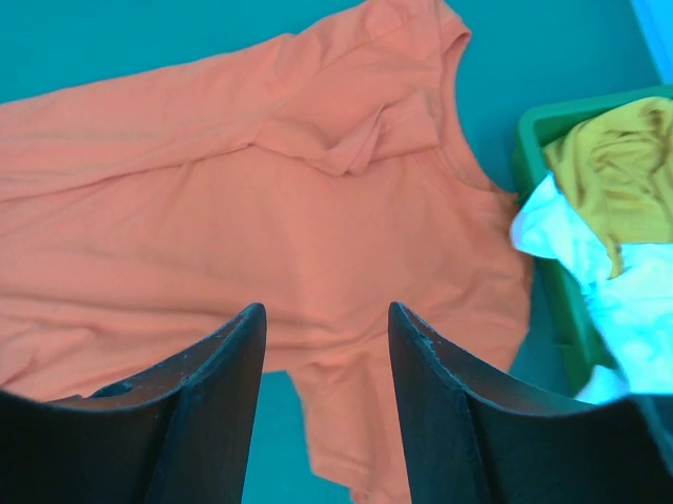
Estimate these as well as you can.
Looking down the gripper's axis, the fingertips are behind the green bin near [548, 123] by 213 mm.
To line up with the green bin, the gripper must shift right.
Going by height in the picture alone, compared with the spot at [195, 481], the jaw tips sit higher.
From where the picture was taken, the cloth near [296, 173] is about 376 mm away.
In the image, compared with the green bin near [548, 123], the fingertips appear lower.
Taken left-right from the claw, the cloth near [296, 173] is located 32 mm left.
